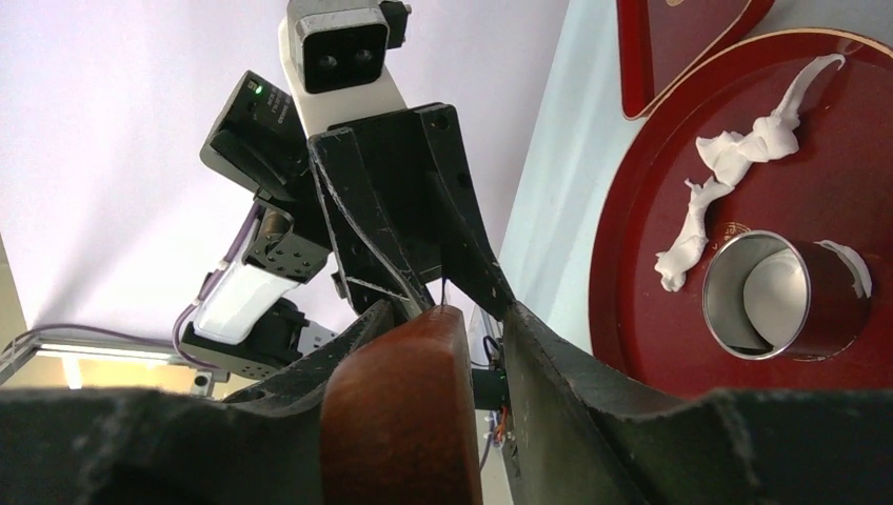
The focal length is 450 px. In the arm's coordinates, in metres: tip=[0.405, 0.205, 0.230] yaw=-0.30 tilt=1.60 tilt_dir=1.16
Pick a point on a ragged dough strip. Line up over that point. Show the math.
Ragged dough strip: pixel (736, 168)
Going straight down, the gripper lands: right of the image
Gap right in the image ≈ -0.002 m
Gap up in the image ≈ 0.163 m
Image right, in the arm's axes = (cos(yaw), sin(yaw)) = (cos(-0.30), sin(-0.30)) = (0.955, -0.296)
Image up, in the arm's axes = (-sin(yaw), cos(yaw)) = (0.296, 0.955)
Move = gap right × image right + gap up × image up = -0.002 × (0.955, -0.296) + 0.163 × (0.296, 0.955) = (0.046, 0.156) m
New position = tip + move = (0.405, 0.205) + (0.046, 0.156) = (0.451, 0.361) m
Distance to move = √(0.046² + 0.156²) = 0.163 m
Lined up already (within 0.02 m)? 0.163 ≥ 0.02, so no
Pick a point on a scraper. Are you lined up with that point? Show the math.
Scraper: pixel (396, 410)
Going straight down, the gripper lands: right of the image
Gap right in the image ≈ 0.045 m, ignoring height (the point only appears left of the landing spot because of the viewpoint)
Gap up in the image ≈ -0.060 m
Image right, in the arm's axes = (cos(yaw), sin(yaw)) = (cos(-0.30), sin(-0.30)) = (0.955, -0.296)
Image up, in the arm's axes = (-sin(yaw), cos(yaw)) = (0.296, 0.955)
Move = gap right × image right + gap up × image up = 0.045 × (0.955, -0.296) + (-0.060) × (0.296, 0.955) = (0.025, -0.071) m
New position = tip + move = (0.405, 0.205) + (0.025, -0.071) = (0.430, 0.134) m
Distance to move = √(0.025² + (-0.071)²) = 0.075 m
Lined up (within 0.02 m)? 0.075 ≥ 0.02, so no
